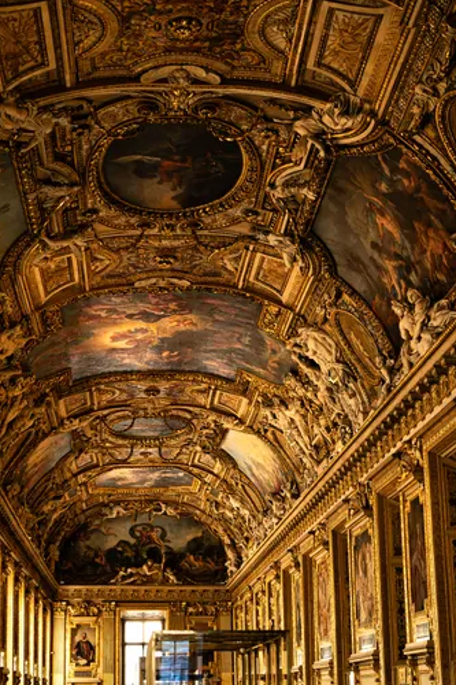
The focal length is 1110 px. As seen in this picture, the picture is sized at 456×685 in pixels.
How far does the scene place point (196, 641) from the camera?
14896mm

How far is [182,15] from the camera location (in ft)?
45.4

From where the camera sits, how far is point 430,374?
18.0 meters

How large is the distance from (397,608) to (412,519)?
228 cm

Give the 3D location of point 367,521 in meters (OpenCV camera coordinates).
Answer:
(2.91, 3.73, 23.30)

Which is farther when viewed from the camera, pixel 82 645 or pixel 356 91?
pixel 82 645

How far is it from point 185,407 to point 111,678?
2183 centimetres

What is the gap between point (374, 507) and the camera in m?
22.6

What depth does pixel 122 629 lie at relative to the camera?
50.3 metres

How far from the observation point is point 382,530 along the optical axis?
22354mm

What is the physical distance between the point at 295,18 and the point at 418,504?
31.7 feet

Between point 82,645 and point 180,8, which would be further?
point 82,645

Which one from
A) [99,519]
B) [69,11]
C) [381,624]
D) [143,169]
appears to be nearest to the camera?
[69,11]

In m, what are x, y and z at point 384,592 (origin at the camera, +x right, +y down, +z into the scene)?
(3.01, 4.83, 21.55)

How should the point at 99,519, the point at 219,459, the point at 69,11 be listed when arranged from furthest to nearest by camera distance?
the point at 99,519 > the point at 219,459 > the point at 69,11

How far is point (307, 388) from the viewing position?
26.0 metres

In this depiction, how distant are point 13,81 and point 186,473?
28.0m

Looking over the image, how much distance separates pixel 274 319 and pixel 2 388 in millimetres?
6425

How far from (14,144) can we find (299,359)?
1047cm

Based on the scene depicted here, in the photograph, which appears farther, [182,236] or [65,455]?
[65,455]

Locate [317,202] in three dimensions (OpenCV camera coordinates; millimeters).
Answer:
(1436, -2272, 18196)

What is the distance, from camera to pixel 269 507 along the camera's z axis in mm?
36347

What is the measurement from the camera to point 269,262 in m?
21.1
